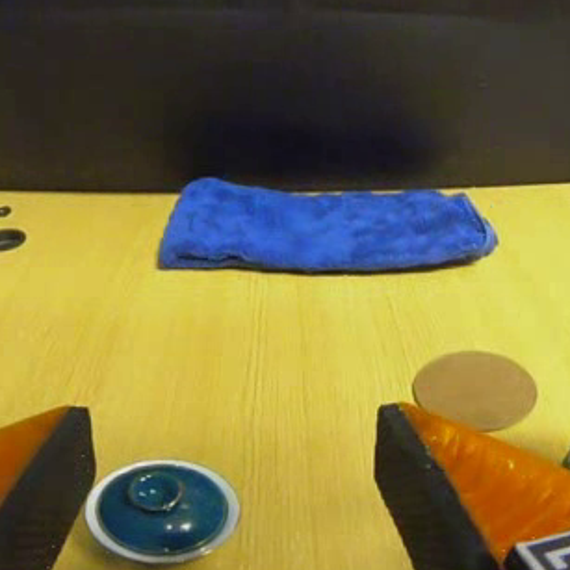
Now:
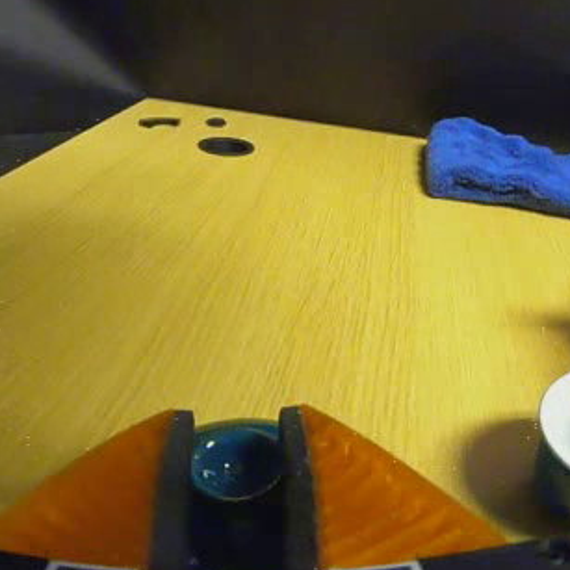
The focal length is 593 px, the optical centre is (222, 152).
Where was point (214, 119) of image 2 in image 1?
[2, 208]
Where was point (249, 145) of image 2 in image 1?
[23, 236]
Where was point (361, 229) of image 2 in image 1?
[91, 314]
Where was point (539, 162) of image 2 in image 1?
[269, 217]
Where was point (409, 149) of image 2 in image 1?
[161, 216]
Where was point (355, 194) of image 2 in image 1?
[96, 276]
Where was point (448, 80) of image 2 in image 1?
[195, 146]
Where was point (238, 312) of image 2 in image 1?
out of view
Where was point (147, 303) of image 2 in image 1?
out of view
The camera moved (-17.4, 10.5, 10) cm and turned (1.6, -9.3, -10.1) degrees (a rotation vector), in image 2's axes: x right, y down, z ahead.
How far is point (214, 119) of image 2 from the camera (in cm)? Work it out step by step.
Same point in image 1: (2, 208)
Lens distortion: too large to triangulate
Depth ≈ 67.4 cm
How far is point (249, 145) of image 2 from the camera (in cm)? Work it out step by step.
Same point in image 1: (23, 236)
Lens distortion: too large to triangulate
Depth ≈ 60.5 cm
